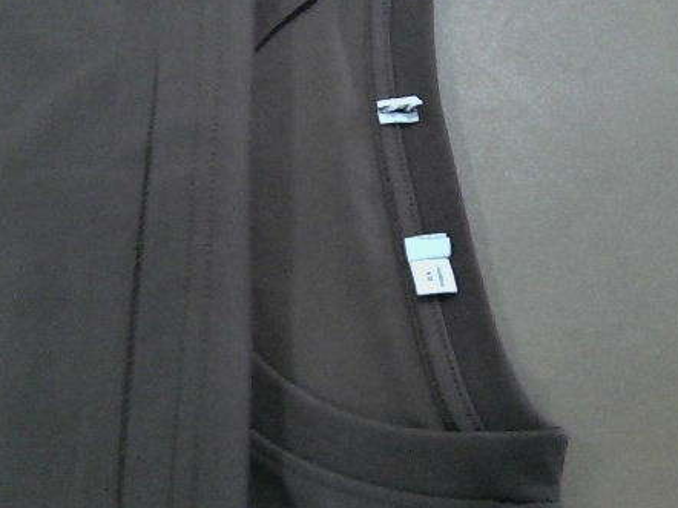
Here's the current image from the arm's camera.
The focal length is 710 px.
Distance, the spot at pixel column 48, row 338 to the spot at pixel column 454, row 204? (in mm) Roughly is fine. Around 128 mm, point to point.
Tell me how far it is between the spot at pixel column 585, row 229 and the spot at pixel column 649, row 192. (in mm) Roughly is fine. roughly 24 mm
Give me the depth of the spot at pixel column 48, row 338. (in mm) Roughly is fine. Close to 214 mm.
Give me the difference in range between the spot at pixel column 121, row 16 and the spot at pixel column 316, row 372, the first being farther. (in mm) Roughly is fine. 51 mm more distance.
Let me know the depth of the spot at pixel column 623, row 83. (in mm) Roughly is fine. Maybe 230 mm.
